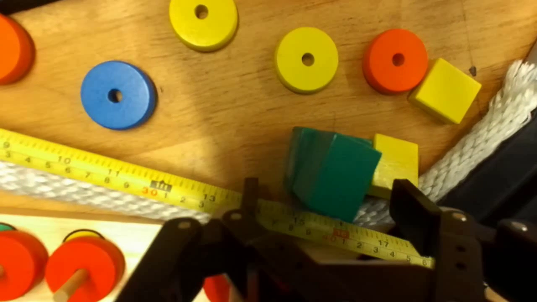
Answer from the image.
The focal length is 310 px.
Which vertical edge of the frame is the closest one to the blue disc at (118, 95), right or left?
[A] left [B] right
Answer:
A
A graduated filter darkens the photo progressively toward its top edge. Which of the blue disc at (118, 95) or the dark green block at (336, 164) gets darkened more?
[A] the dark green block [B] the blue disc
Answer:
B
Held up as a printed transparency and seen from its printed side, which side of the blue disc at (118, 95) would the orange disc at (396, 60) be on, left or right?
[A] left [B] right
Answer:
B
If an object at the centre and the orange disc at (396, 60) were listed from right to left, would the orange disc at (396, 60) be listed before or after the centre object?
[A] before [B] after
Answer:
A
